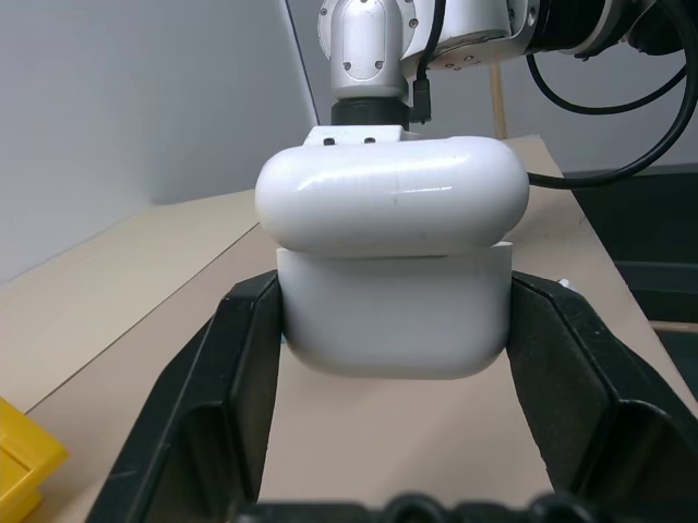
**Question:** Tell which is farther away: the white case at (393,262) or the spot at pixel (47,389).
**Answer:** the spot at pixel (47,389)

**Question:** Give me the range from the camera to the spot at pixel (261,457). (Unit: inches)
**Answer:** 3.0 in

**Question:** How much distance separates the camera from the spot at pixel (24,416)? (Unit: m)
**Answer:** 0.199 m

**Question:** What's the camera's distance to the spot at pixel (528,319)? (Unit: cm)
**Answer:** 8.3 cm

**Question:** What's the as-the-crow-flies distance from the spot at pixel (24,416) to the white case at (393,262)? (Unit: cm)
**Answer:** 21.1 cm

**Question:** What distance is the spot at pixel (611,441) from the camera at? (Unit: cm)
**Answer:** 6.1 cm

